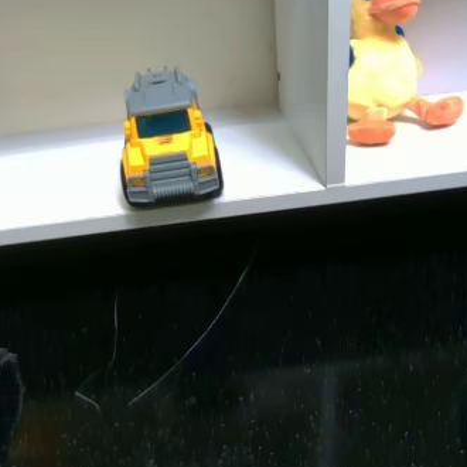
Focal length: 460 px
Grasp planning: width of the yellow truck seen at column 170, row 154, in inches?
The physical width of the yellow truck seen at column 170, row 154 comes out to 2.1 in.
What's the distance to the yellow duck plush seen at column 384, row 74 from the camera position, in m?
The yellow duck plush seen at column 384, row 74 sits 0.341 m from the camera.
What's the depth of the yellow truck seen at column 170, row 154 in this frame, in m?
The yellow truck seen at column 170, row 154 is at a depth of 0.271 m.
